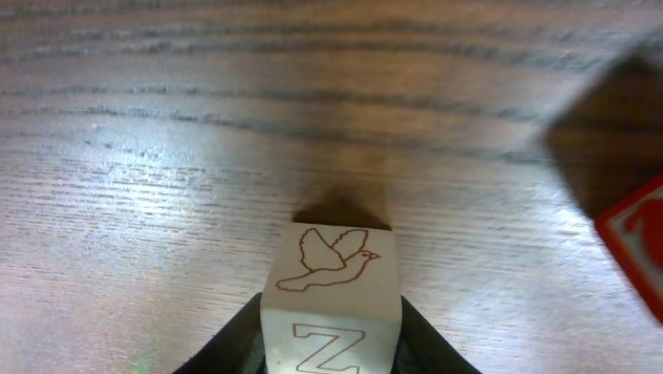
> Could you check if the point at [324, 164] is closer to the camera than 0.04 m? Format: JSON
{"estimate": false}
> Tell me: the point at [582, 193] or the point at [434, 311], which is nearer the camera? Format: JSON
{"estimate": "point at [582, 193]"}
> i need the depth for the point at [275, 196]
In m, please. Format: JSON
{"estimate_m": 0.094}
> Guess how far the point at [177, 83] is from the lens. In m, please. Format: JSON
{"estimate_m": 0.077}
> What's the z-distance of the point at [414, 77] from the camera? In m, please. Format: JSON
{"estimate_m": 0.069}
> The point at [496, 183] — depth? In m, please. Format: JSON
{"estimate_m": 0.081}
